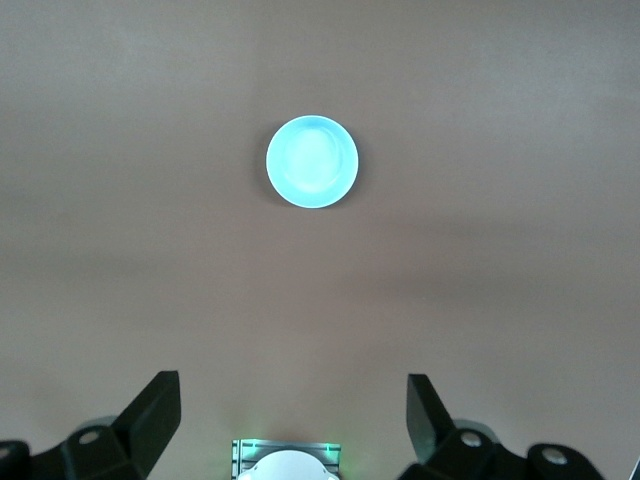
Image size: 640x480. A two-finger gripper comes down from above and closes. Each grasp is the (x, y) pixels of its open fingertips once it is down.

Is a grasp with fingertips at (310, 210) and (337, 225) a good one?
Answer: No

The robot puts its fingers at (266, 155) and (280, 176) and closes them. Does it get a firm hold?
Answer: No

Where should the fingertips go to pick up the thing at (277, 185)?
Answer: [[261, 167], [286, 164]]

